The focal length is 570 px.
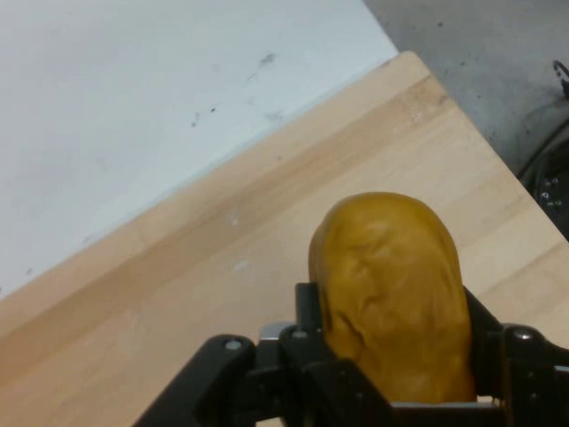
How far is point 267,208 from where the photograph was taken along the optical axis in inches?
13.00

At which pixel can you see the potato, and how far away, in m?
(391, 291), 0.150 m

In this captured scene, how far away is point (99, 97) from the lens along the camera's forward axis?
373mm

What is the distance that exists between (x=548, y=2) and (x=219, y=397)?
3.653 ft

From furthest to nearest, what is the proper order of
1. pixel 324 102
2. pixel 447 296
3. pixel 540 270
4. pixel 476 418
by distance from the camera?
pixel 324 102 → pixel 540 270 → pixel 447 296 → pixel 476 418

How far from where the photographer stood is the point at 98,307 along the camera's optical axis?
32.3cm

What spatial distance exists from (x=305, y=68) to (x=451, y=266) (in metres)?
0.24

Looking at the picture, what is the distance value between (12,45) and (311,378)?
0.37 metres

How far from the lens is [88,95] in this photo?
37.4 centimetres

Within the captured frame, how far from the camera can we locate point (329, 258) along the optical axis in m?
0.16

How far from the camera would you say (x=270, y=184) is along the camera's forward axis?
33.3cm

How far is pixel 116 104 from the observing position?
37.1 centimetres

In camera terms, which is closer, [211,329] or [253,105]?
[211,329]

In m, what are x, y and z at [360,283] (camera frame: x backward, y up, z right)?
(-0.152, -0.019, 0.020)

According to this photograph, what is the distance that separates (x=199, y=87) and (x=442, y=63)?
2.454 feet

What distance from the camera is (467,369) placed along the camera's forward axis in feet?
0.49

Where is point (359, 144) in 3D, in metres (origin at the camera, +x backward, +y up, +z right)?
(-0.334, 0.041, 0.044)

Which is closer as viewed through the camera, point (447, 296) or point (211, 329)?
point (447, 296)
